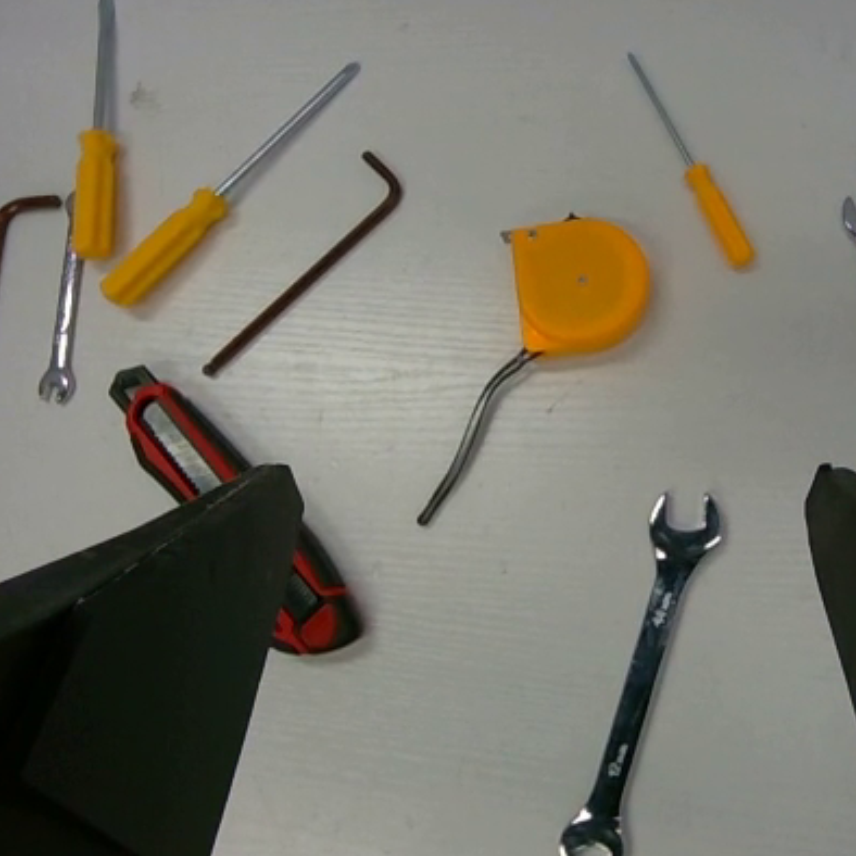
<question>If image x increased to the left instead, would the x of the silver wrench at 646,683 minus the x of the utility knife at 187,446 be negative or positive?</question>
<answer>negative</answer>
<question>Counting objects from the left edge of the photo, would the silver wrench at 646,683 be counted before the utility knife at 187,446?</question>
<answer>no</answer>
